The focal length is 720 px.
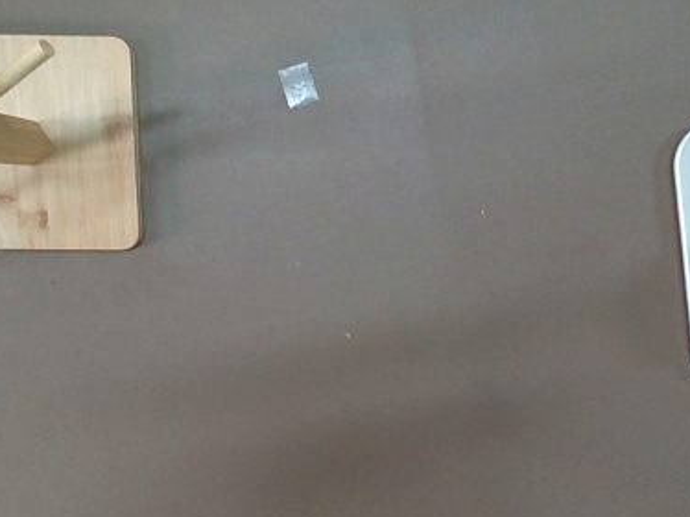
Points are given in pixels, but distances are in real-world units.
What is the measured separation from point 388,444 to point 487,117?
27.8 cm

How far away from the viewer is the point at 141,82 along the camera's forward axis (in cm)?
56.9

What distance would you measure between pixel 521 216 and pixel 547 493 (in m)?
0.239

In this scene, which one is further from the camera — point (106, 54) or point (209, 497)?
point (209, 497)

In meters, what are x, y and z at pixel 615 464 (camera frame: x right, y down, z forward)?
(0.233, 0.177, 0.591)

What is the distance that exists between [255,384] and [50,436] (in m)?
0.177

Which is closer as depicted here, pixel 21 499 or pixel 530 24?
pixel 530 24

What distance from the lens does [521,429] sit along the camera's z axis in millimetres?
589

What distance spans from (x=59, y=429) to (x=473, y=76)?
44.1cm

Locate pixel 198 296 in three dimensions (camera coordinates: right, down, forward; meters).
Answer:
(-0.118, 0.031, 0.583)

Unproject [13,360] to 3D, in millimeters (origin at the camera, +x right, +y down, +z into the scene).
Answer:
(-270, 84, 590)

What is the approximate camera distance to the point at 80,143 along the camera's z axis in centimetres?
56.7

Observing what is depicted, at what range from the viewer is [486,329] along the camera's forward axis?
1.912 feet

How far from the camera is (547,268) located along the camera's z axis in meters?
0.578

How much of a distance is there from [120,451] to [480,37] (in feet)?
1.453

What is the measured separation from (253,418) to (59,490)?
0.581 feet

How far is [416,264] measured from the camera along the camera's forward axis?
1.900 ft

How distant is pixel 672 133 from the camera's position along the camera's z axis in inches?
22.35

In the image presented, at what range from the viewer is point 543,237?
57.6cm

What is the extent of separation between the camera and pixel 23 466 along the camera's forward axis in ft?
1.960
